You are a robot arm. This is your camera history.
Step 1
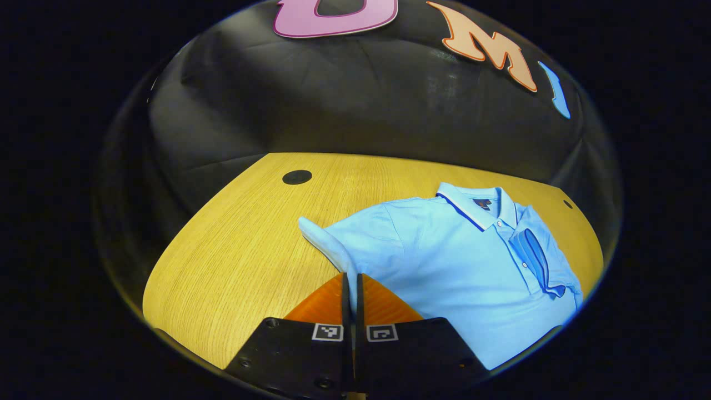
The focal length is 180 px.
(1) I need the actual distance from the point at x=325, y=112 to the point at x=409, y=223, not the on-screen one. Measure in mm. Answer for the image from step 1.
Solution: 282 mm
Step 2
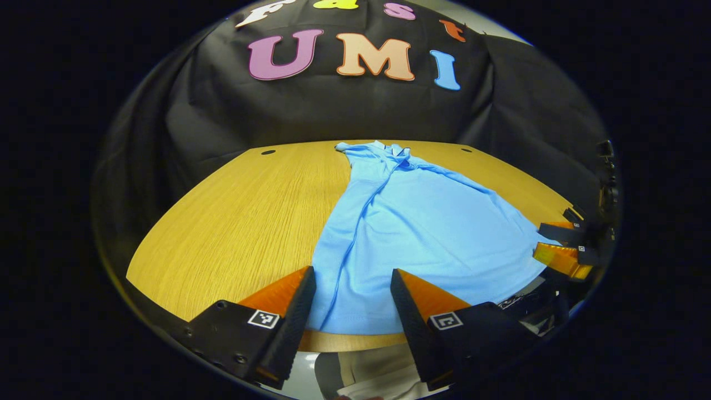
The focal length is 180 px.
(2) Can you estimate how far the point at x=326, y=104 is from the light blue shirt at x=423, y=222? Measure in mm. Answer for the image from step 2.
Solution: 625 mm
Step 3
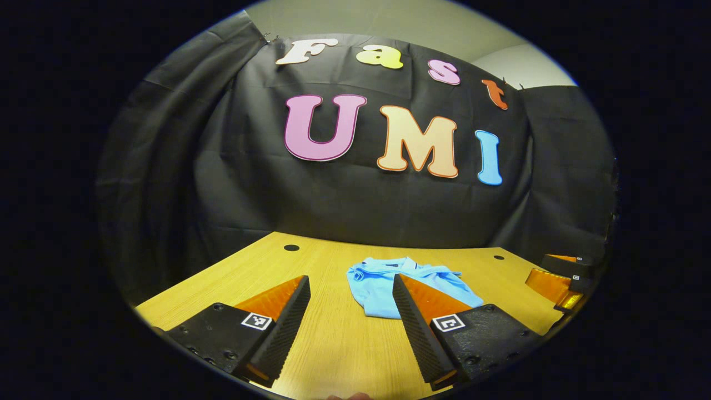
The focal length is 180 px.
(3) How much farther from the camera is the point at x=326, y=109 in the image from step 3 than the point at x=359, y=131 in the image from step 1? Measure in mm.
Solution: 253 mm
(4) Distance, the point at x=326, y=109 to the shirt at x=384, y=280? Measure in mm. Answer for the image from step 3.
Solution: 682 mm
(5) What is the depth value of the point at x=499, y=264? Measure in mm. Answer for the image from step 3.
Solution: 459 mm
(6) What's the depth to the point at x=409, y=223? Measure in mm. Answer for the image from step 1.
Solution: 203 mm
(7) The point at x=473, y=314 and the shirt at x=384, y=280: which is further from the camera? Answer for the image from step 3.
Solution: the shirt at x=384, y=280
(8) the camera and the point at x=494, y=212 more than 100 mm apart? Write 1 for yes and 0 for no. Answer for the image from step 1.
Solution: 1
